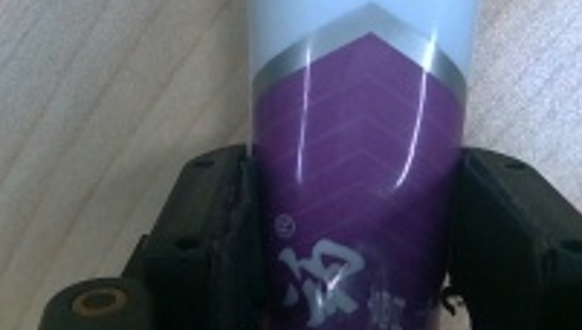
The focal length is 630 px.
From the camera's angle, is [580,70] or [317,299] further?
[580,70]

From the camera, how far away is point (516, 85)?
0.362ft

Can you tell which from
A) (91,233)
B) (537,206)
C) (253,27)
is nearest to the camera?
(537,206)

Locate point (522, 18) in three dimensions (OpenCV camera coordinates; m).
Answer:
(0.040, -0.025, 0.108)

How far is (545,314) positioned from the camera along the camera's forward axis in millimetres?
67

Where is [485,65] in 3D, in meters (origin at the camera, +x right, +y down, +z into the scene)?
(0.034, -0.017, 0.110)

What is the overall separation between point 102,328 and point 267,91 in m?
0.043

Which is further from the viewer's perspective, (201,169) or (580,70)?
(580,70)

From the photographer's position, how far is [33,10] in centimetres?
11.0

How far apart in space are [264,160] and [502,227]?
0.031m

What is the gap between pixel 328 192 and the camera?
0.091 meters

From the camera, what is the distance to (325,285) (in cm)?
9.0

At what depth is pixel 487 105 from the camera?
0.111 metres

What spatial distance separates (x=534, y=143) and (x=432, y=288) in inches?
1.62

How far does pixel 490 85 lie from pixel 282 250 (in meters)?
0.052

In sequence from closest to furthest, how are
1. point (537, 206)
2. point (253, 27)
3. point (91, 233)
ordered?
point (537, 206) < point (253, 27) < point (91, 233)

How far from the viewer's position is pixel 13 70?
11.2 centimetres

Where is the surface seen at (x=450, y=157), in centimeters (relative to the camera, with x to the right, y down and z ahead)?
(2.1, -0.1, 8.4)

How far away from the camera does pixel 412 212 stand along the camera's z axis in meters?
0.082

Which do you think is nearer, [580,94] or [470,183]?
[470,183]

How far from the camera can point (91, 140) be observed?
0.374 ft

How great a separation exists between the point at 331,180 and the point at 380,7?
26 mm

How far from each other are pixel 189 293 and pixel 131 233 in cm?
5.2
